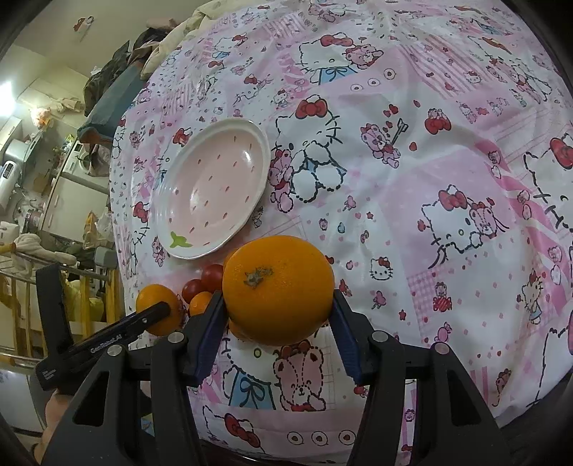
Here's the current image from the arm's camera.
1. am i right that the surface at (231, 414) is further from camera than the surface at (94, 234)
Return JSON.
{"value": false}
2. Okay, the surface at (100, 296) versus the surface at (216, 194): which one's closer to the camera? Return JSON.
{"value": "surface at (216, 194)"}
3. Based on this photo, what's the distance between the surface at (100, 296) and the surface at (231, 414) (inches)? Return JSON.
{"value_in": 83.7}
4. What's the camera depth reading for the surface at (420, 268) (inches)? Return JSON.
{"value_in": 5.2}
